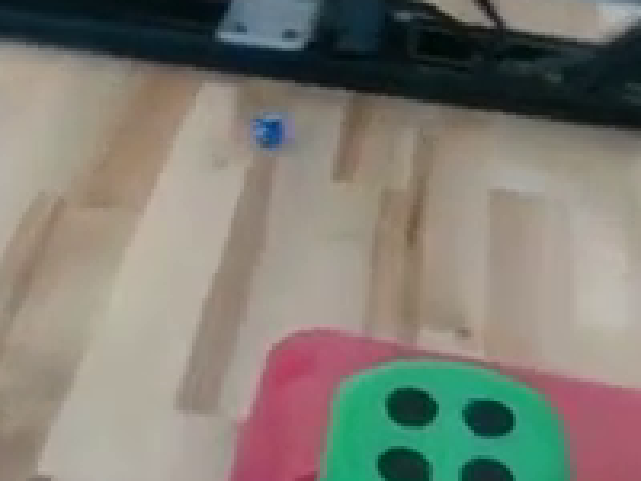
In camera coordinates, the spot at pixel (379, 453) has a depth of 0.315 metres.
Depth comparison of the spot at pixel (597, 424) and the spot at pixel (248, 17): the farther is the spot at pixel (248, 17).
The direct distance between the spot at pixel (632, 360) and the spot at pixel (549, 91) works out to 0.215 metres.
Given the spot at pixel (549, 91) and the spot at pixel (584, 248), the farther one from the lens is the spot at pixel (549, 91).
Judging by eye, the spot at pixel (565, 344) is 0.481 metres from the camera.
